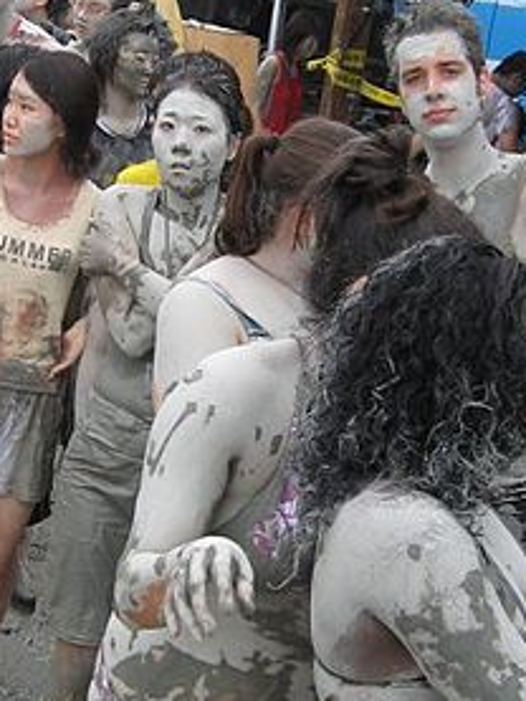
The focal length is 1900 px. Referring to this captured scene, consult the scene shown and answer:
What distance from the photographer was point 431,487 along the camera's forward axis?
2.32 m

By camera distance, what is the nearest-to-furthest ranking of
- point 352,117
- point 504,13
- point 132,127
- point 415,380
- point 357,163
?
point 415,380 → point 357,163 → point 132,127 → point 352,117 → point 504,13

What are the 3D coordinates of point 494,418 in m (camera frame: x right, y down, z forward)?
(0.28, 0.08, 2.32)

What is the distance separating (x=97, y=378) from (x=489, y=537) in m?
2.03

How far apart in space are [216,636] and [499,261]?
2.57ft

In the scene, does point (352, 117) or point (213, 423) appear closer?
point (213, 423)

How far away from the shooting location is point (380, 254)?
277cm

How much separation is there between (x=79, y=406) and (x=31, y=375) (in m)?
0.18

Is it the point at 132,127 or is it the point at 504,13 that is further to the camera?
the point at 504,13

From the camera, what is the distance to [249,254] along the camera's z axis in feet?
10.1

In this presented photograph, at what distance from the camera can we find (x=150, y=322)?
419cm

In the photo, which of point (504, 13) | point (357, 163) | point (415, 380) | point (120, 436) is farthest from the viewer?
point (504, 13)

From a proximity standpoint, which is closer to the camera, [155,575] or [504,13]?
[155,575]

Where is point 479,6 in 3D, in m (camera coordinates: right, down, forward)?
(1.87, -2.97, 16.64)

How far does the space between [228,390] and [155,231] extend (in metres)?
1.62

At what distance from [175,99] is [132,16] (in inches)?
40.1

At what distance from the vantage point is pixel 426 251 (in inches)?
91.9

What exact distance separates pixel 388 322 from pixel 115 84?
9.67ft

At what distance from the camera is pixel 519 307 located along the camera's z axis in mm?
2308

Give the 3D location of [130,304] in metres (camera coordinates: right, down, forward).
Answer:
(-0.29, -0.10, 4.21)

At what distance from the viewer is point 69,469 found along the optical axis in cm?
425

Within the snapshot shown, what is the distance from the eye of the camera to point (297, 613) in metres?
2.78

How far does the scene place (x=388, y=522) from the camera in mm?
2283
